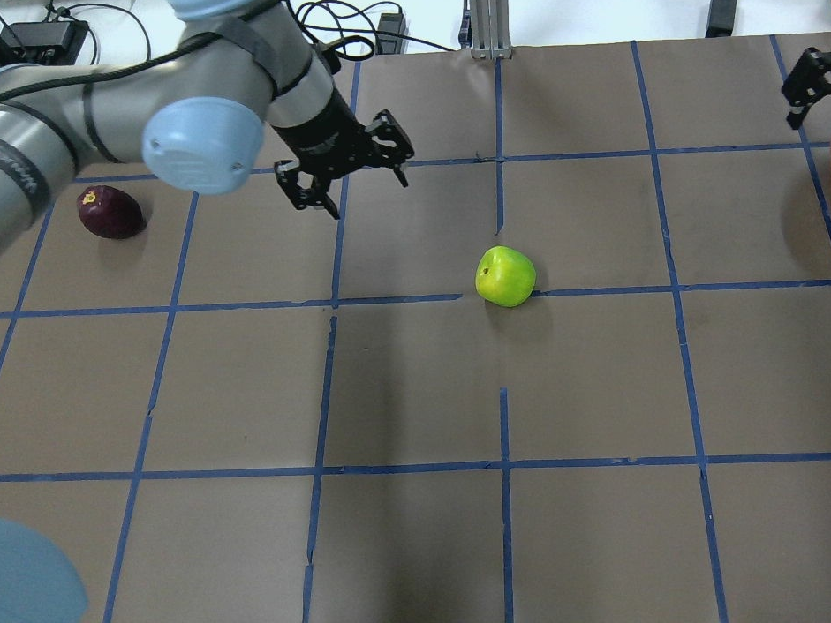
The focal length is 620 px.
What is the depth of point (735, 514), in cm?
74.6
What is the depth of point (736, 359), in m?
0.829
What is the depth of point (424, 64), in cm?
108.2
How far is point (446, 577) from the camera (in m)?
0.737
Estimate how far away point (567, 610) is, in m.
0.711
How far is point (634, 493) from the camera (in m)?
0.766
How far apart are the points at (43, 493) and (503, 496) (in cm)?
59.8
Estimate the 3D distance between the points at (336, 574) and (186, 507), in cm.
21.7
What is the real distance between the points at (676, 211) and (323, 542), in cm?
67.3
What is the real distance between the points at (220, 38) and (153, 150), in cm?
10.0
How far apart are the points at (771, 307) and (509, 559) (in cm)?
49.0
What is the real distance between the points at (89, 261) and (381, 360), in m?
0.493
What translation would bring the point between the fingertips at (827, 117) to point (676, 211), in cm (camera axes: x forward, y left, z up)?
17.8, 13.0, -8.7
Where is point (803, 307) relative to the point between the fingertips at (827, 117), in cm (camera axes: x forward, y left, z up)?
10.1, -2.3, -23.2
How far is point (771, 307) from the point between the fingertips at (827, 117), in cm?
25.5
